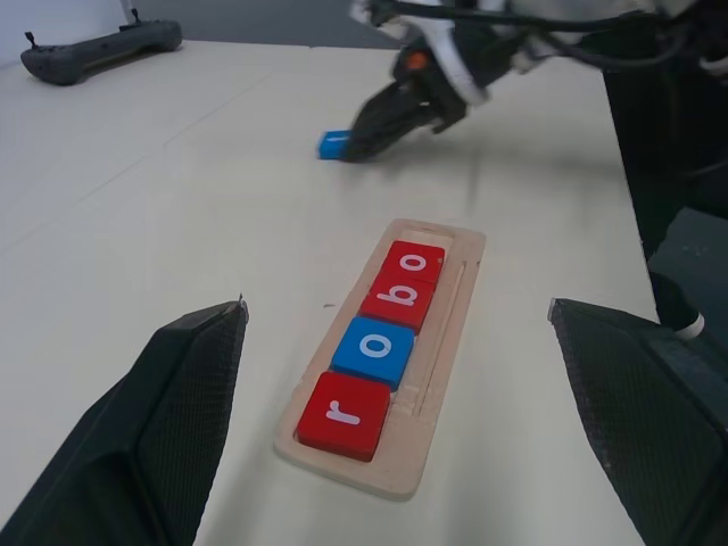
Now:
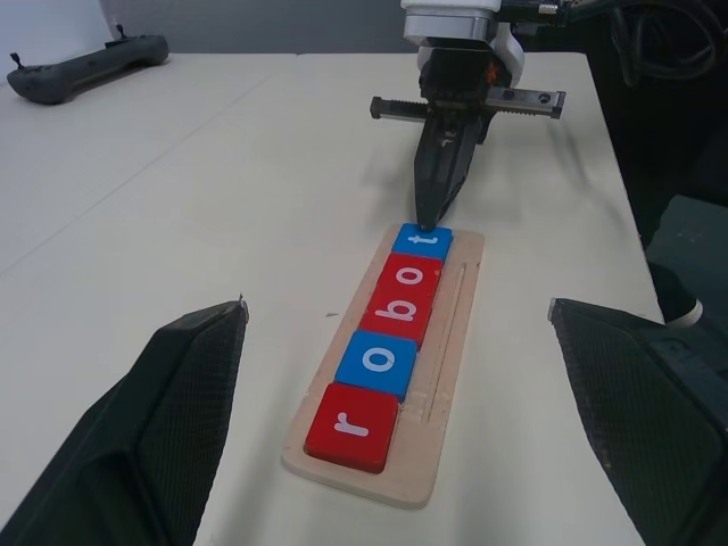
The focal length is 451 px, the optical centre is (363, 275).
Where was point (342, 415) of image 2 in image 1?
[335, 403]
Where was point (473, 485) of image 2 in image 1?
[461, 479]
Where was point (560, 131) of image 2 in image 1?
[568, 135]
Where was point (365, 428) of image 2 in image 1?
[357, 416]
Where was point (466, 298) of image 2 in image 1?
[465, 295]
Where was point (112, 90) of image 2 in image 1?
[123, 74]
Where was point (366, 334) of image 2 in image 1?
[363, 326]
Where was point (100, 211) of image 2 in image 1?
[105, 192]
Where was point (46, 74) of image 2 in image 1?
[59, 54]
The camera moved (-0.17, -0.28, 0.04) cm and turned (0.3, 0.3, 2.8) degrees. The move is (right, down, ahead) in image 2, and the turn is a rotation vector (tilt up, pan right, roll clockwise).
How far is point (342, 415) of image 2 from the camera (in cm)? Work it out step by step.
Match in image 1: (335, 403)
Lens distortion: small
Corrected for the turn = (335, 403) rotated by (-0.3, -0.3, -2.8) degrees = (339, 407)
Disparity in y = 407 − 415 = -8 px, too small to triangulate
Depth ≈ 17.3 cm
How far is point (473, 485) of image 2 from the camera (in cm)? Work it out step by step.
Match in image 1: (461, 479)
Lens distortion: small
Corrected for the turn = (461, 479) rotated by (-0.3, -0.3, -2.8) degrees = (469, 477)
Disparity in y = 477 − 485 = -8 px, too small to triangulate
Depth ≈ 16.0 cm
